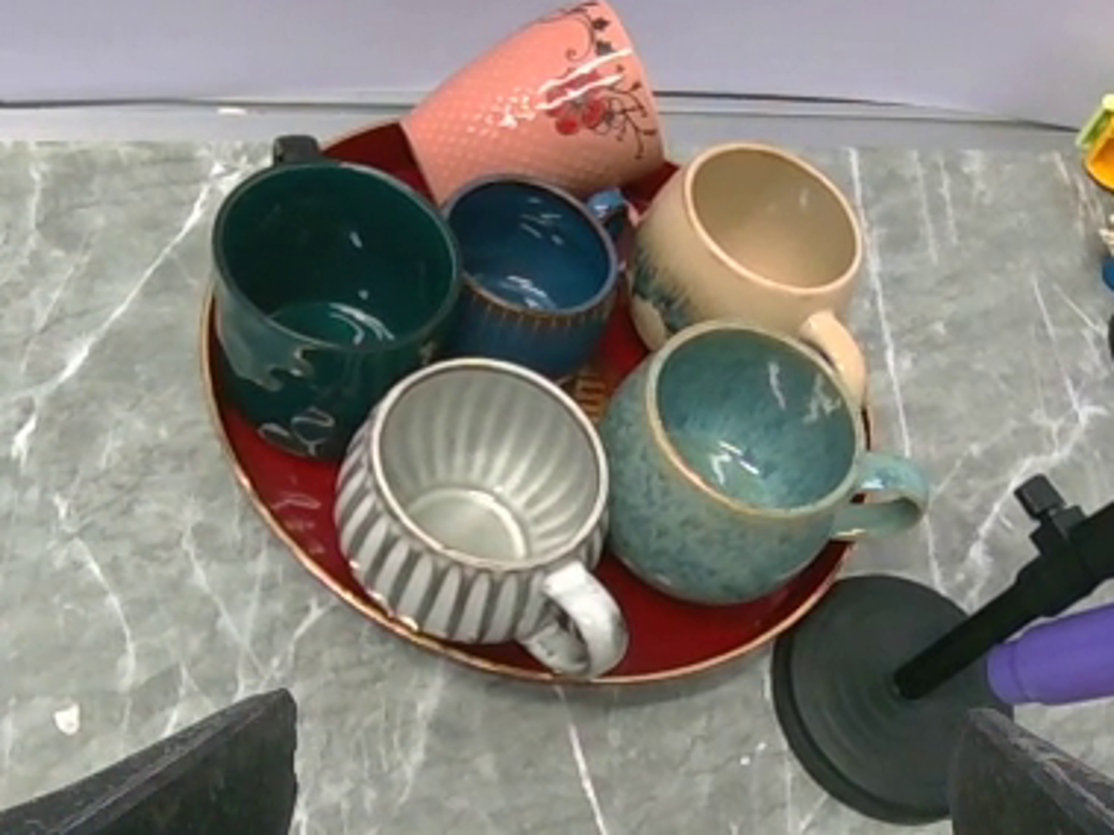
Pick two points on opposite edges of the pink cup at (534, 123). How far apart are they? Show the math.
True span ≈ 6.8 cm
Endpoints: (496, 47), (567, 189)
Span in the image = sqrt((567 - 496)^2 + (189 - 47)^2) = 159 px
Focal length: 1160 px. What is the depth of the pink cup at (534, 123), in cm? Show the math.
Distance = focal length * true span / span in the image = 1160 * 6.8 / 159 = 49.6 cm
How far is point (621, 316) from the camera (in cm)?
54.9
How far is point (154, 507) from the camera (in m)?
0.447
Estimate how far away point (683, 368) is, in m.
0.468
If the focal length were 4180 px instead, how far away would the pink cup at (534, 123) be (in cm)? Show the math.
Distance = focal length * true span / span in the image = 4180 * 6.8 / 159 = 178.8 cm
